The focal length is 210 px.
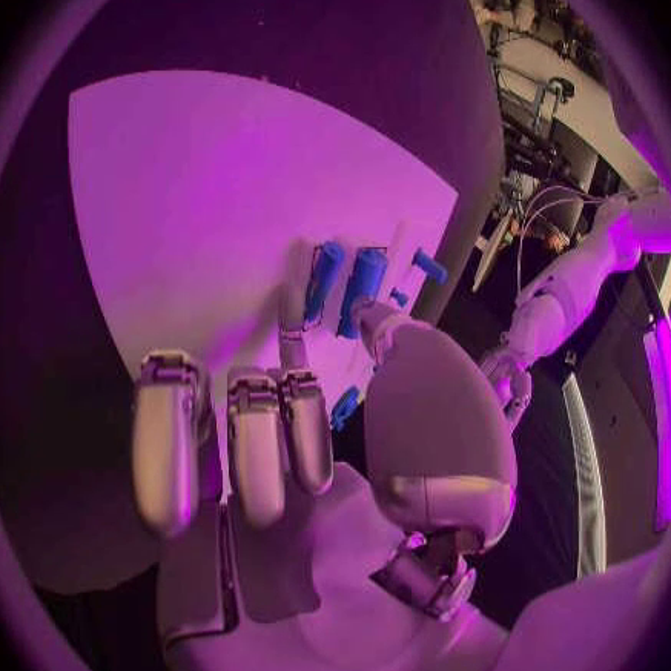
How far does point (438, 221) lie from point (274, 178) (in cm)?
25.9

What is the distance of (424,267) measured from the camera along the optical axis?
0.235 metres

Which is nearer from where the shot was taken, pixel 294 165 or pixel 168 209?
pixel 168 209

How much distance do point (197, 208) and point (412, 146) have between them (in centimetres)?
17.4

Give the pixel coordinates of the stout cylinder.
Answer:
[367,271]

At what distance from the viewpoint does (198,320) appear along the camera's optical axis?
9.9 centimetres

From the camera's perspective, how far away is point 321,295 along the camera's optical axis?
0.140m

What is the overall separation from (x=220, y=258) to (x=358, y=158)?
0.336ft

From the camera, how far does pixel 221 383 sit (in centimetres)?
13.2

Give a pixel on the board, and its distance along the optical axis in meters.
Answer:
[200, 209], 0.074 meters

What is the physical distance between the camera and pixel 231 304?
111mm

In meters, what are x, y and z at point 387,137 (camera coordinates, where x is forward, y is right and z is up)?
(0.126, 0.039, 0.120)

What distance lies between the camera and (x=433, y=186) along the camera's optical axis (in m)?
0.206

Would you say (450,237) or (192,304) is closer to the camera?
(192,304)

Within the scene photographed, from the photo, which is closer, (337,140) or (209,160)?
(209,160)

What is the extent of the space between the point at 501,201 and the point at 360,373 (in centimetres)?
156.4

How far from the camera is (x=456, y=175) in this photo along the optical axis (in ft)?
0.773

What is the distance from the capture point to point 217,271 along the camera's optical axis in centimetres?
9.5

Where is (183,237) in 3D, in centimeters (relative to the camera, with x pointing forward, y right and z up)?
(7.4, -6.8, 3.6)
